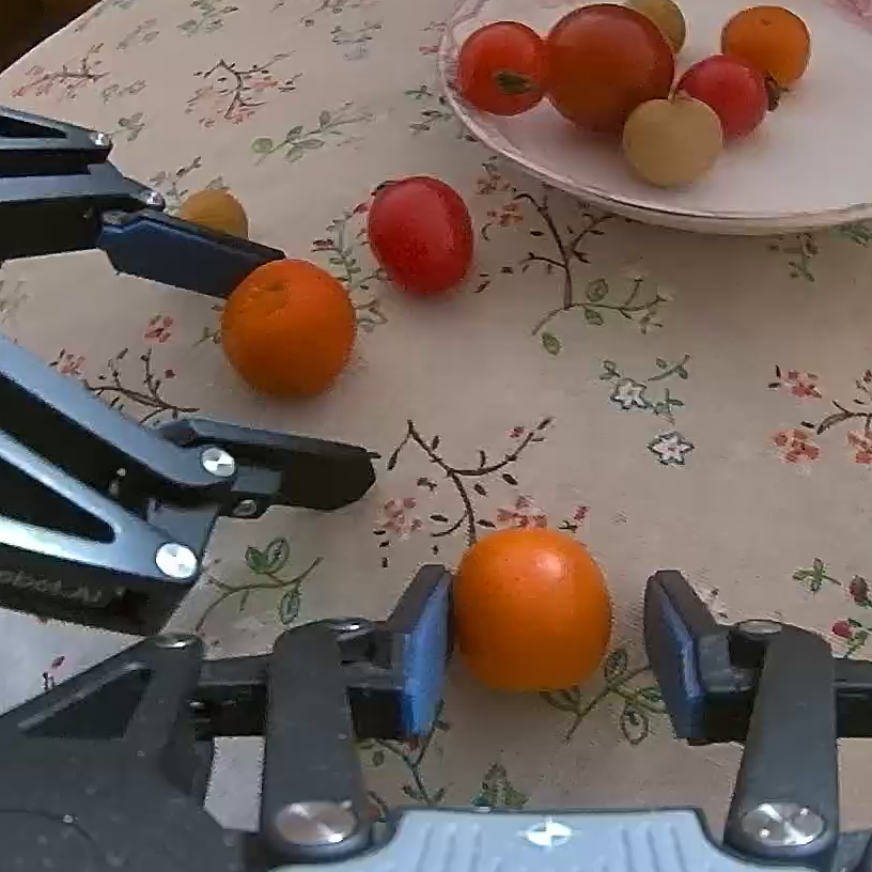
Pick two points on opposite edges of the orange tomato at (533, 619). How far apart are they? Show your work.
Actual size ≈ 2.9 cm
Endpoints: (531, 525), (535, 692)
Size in pixels = √((535 − 531)² + (692 − 525)²) = 167 px
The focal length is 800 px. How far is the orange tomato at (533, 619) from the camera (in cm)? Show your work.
Depth = focal length × actual size ÷ size in pixels = 800 × 2.9 ÷ 167 = 13.9 cm
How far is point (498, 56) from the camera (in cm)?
21.7
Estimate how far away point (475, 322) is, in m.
0.22
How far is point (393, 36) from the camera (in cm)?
31.2
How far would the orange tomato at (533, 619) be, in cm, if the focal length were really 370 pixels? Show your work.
Depth = focal length × actual size ÷ size in pixels = 370 × 2.9 ÷ 167 = 6.4 cm
